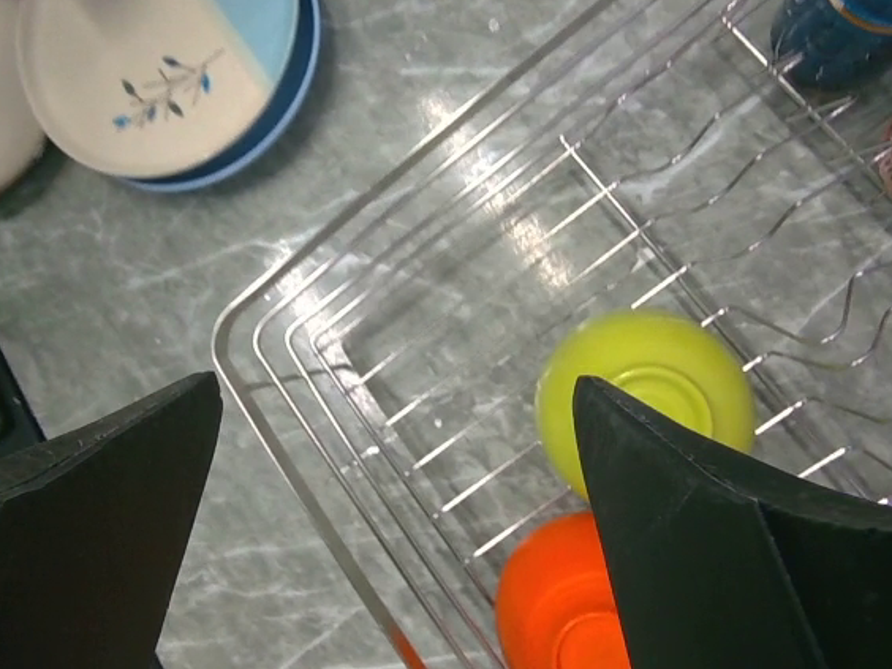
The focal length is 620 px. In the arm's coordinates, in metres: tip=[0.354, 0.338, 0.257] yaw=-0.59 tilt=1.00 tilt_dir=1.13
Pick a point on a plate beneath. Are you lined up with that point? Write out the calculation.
Plate beneath: pixel (304, 78)
Spot straight below the gripper: (505, 383)
Error right in the image: about -0.120 m
Error up in the image: about 0.193 m
Image right, in the arm's axes = (cos(yaw), sin(yaw)) = (cos(-0.59), sin(-0.59)) = (0.831, -0.556)
Image up, in the arm's axes = (-sin(yaw), cos(yaw)) = (0.556, 0.831)
Move = error right * image right + error up * image up = -0.120 * (0.831, -0.556) + 0.193 * (0.556, 0.831) = (0.008, 0.227) m
Goal = tip + move = (0.354, 0.338) + (0.008, 0.227) = (0.362, 0.565) m
Distance to move = sqrt(0.008^2 + 0.227^2) = 0.227 m
Lined up (within 0.02 m)? 0.227 >= 0.02, so no
